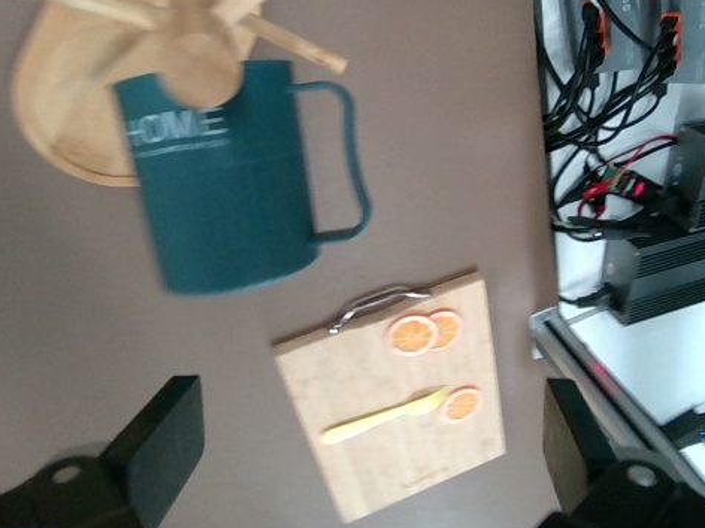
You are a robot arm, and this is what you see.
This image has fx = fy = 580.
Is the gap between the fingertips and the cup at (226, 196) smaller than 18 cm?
yes
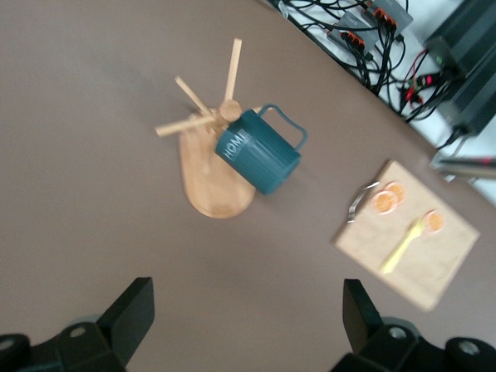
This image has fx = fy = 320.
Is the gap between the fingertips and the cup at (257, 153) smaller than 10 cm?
no
